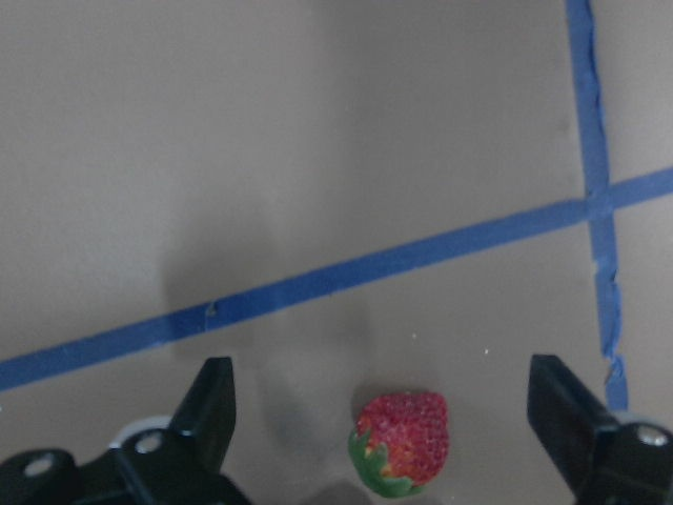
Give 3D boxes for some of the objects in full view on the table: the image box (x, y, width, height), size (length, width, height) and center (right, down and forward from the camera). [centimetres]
1. red strawberry: [349, 392, 100, 106], [3.2, 2.6, 3.0], [2.1, 6.1, 16.4] cm

